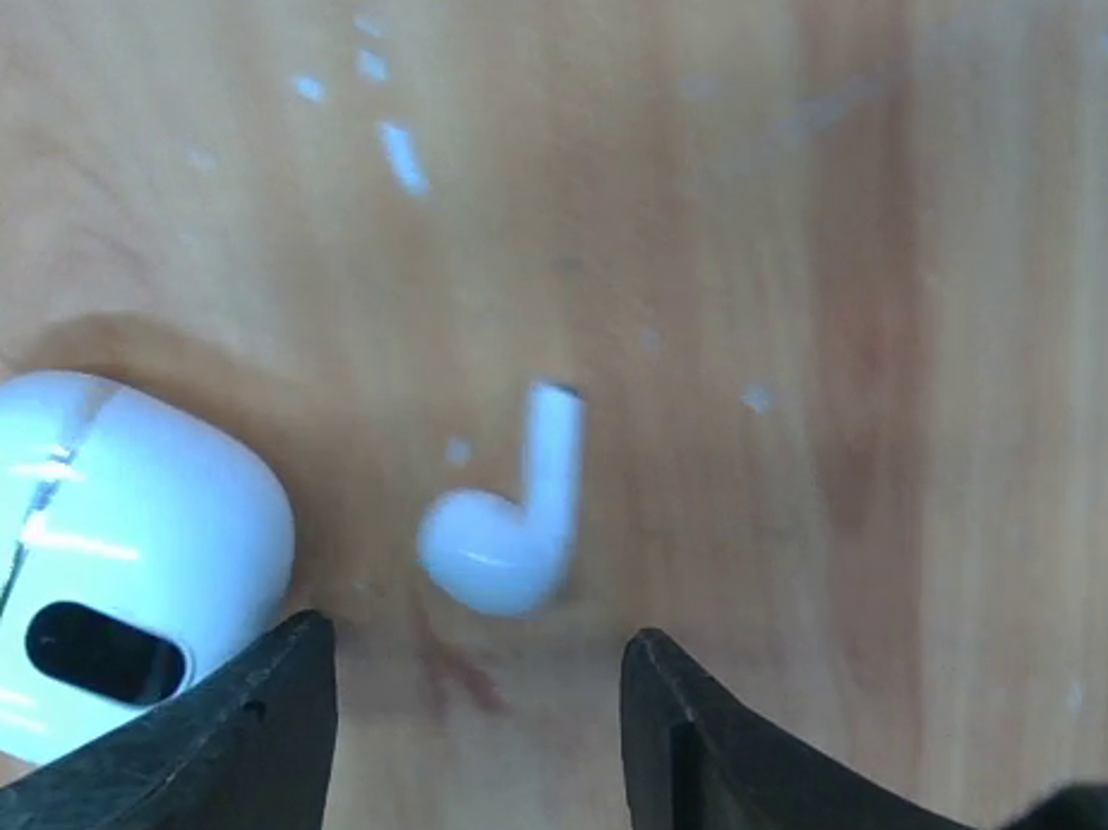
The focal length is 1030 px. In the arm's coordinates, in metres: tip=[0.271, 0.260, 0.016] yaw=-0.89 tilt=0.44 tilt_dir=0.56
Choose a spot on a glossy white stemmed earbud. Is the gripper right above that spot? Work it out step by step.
Glossy white stemmed earbud: at (492, 543)
Going straight down, the gripper lands at: (473, 629)
Error right in the picture ~ 0.003 m
Error up in the picture ~ 0.018 m
Picture right, in the arm's axes = (cos(yaw), sin(yaw)) = (cos(-0.89), sin(-0.89)) = (0.629, -0.777)
Picture up, in the arm's axes = (-sin(yaw), cos(yaw)) = (0.777, 0.629)
Move = error right * picture right + error up * picture up = 0.003 * (0.629, -0.777) + 0.018 * (0.777, 0.629) = (0.016, 0.009) m
Target = tip + move = (0.271, 0.260) + (0.016, 0.009) = (0.287, 0.269) m
Length of the move = sqrt(0.016**2 + 0.009**2) = 0.018 m
Lined up (within 0.02 m)? 0.018 < 0.02, so yes
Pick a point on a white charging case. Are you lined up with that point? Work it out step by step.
White charging case: at (89, 574)
Going straight down, the gripper lands at: (473, 629)
Error right in the picture ~ -0.044 m
Error up in the picture ~ 0.024 m
Picture right, in the arm's axes = (cos(yaw), sin(yaw)) = (cos(-0.89), sin(-0.89)) = (0.629, -0.777)
Picture up, in the arm's axes = (-sin(yaw), cos(yaw)) = (0.777, 0.629)
Move = error right * picture right + error up * picture up = -0.044 * (0.629, -0.777) + 0.024 * (0.777, 0.629) = (-0.009, 0.049) m
Target = tip + move = (0.271, 0.260) + (-0.009, 0.049) = (0.262, 0.309) m
Length of the move = sqrt((-0.009)**2 + 0.049**2) = 0.050 m
Lined up (within 0.02 m)? 0.050 >= 0.02, so no
